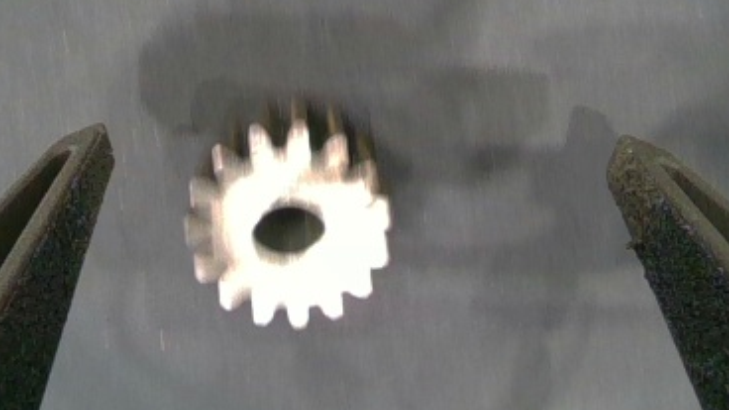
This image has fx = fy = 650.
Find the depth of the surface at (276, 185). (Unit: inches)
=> About 5.0 inches.
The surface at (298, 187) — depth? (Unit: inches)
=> About 5.0 inches.
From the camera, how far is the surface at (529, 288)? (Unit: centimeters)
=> About 17.1 centimeters.
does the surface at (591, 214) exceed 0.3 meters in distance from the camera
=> No.
